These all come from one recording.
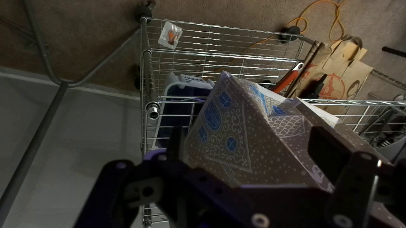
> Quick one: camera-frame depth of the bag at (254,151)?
33.1 centimeters or so.
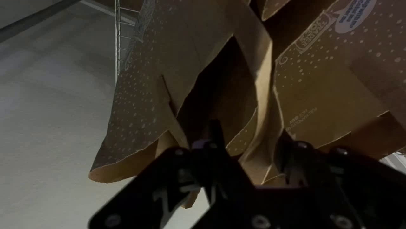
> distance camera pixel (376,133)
Roughly 26.2 centimeters.
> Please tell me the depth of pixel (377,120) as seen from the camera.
The camera is 25.0 centimeters from pixel (377,120).
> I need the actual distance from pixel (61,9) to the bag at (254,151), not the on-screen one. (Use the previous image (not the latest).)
That's roughly 129.5 centimeters.
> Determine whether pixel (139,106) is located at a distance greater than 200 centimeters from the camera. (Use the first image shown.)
Nope
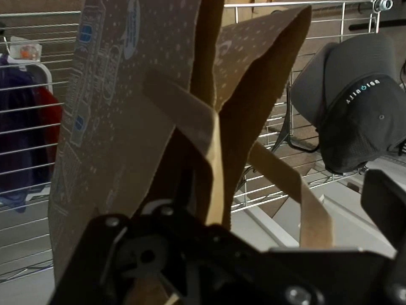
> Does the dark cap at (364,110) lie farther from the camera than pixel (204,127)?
Yep
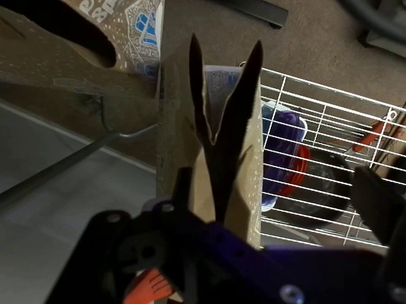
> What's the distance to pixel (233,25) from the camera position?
About 154.4 centimeters.
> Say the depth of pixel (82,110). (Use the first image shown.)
Roughly 118.6 centimeters from the viewpoint.
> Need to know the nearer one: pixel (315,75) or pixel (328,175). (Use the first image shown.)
Pixel (328,175) is closer to the camera.
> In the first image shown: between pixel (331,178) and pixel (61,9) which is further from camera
It would be pixel (61,9).
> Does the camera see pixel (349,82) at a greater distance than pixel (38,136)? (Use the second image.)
Nope
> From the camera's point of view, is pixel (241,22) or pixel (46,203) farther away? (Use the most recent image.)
It's pixel (241,22).
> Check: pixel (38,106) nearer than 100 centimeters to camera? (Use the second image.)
Yep
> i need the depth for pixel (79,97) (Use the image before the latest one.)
Somewhere near 39.4 centimeters.
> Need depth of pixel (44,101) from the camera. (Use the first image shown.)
That's 114.2 centimeters.
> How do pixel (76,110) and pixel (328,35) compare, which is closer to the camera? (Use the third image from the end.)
Should be pixel (328,35).
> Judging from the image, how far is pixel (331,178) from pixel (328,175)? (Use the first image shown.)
It's about 0.2 centimeters.
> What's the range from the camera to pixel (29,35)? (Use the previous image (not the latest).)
The camera is 129.5 centimeters from pixel (29,35).
